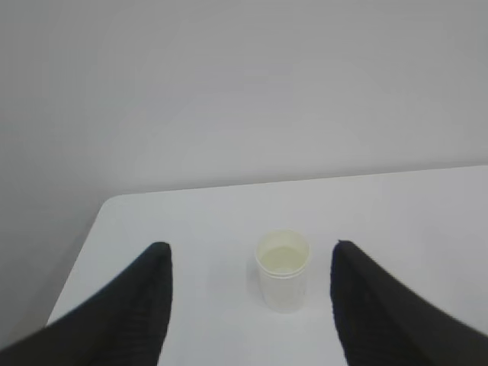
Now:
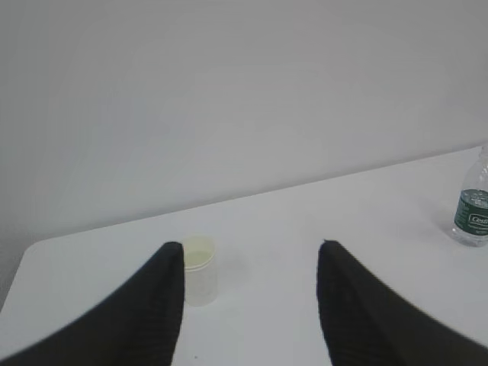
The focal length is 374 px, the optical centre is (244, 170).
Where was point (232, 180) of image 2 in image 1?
[333, 153]
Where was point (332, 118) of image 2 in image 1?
[482, 86]
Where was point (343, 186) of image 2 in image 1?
[480, 177]
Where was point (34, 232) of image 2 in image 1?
[113, 186]
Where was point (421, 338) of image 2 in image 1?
on the gripper
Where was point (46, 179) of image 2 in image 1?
[126, 132]
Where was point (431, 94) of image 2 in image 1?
out of view
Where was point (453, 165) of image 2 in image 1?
out of view
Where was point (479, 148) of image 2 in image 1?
out of view
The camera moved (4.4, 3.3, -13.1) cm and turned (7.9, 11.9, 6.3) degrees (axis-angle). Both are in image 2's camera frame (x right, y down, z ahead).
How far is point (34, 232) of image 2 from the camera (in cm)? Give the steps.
Same point in image 1: (113, 186)
Lens distortion: small
Without the rotation = (113, 186) rotated by (-7.9, -11.9, -6.3) degrees = (20, 264)
Disparity in y = 264 - 232 = 32 px
Pixels from centre = 264 - 170 = 94 px
Depth = (focal length * move down - pixels from centre * move ahead) / disparity = (374 * 3.3 - 94 * (-13.1)) / 32 = (1234.2 - (-1231.4)) / 32 = 2465.6 / 32 = 77.0 cm
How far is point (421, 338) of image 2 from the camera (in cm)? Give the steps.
Same point in image 1: it moves with the camera, so can't triangulate
Depth by eye ≈ 6.8 cm
